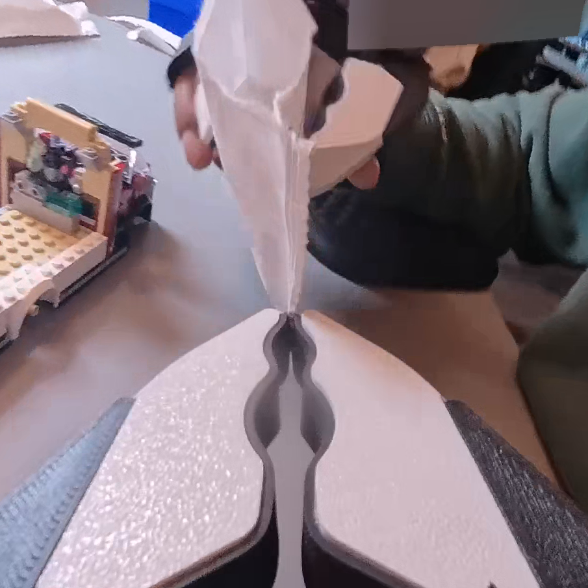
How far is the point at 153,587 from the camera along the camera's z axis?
0.060 metres

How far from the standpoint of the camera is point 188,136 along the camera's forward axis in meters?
0.252

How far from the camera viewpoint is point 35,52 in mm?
510

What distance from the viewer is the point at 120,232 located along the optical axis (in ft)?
0.992

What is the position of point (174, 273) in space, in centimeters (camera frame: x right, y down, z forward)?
(-6.9, -0.8, 30.9)

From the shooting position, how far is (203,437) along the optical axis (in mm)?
85

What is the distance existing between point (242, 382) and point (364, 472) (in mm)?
31

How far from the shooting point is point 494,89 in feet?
5.961

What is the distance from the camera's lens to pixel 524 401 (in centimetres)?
32.7

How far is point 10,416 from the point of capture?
198 millimetres

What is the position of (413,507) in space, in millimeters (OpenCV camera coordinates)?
(17, 31, 72)

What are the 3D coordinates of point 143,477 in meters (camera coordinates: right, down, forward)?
(-0.023, 0.029, 0.076)

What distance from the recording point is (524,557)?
0.212 ft
